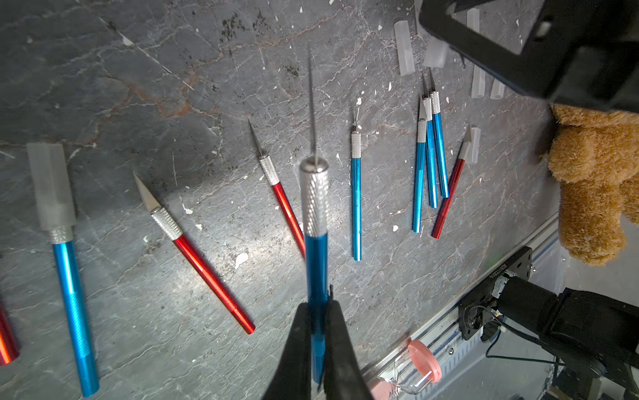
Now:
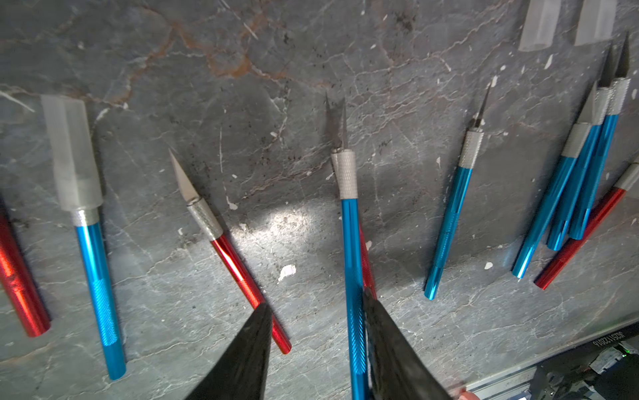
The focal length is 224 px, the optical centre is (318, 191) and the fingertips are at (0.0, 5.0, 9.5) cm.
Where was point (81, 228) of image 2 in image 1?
[58, 246]
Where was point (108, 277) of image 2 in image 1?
[81, 290]
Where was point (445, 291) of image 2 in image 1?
[370, 254]
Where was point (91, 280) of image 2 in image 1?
[67, 294]
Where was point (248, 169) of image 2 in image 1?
[198, 180]
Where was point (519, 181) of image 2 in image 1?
[396, 163]
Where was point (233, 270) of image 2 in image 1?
[196, 265]
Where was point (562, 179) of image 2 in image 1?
[422, 158]
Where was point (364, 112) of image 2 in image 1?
[278, 129]
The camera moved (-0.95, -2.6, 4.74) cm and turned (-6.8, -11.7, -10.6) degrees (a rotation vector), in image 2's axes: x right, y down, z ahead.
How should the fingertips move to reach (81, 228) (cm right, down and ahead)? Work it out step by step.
In image 1: (58, 246)
Lens distortion: small
Corrected for the turn = (58, 246) rotated by (6.8, 11.7, 10.6) degrees = (145, 176)
Shift in x = 145 - 81 = 64 px
Pixels from centre = 145 - 318 = -173 px
Depth = (focal length * move right - pixels from centre * move ahead) / shift = (224 * (-0.95) - (-173) * 4.74) / 64 = (-212.8 - (-820.02)) / 64 = 607.22 / 64 = 9.5 cm
Right of the camera = (x - centre x) * depth / focal length = (81 - 318) * 9.5 / 224 = -10.1 cm
Down from the camera = (y - centre y) * depth / focal length = (228 - 191) * 9.5 / 224 = 1.6 cm
From the fingertips = (right, down, depth) - fingertips = (-10.1, 1.6, 9.5) - (0.0, 5.0, 9.5) = (-10.1, -3.4, 0.0) cm
Between the fingers? no
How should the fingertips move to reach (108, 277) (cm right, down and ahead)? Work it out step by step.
In image 1: (81, 290)
Lens distortion: small
Corrected for the turn = (81, 290) rotated by (6.8, 11.7, 10.6) degrees = (158, 214)
Shift in y = 214 - 277 = -63 px
Pixels from centre = 214 - 191 = 23 px
Depth = (focal length * move down - pixels from centre * move ahead) / shift = (224 * (-2.6) - 23 * 4.74) / (-63) = (-582.4 - 109.02) / (-63) = -691.42 / (-63) = 11.0 cm
Right of the camera ~ -10.3 cm
Down from the camera ~ 4.0 cm
From the fingertips = (right, down, depth) - fingertips = (-10.3, 4.0, 11.0) - (0.0, 5.0, 9.5) = (-10.3, -1.0, 1.5) cm
Between the fingers? no
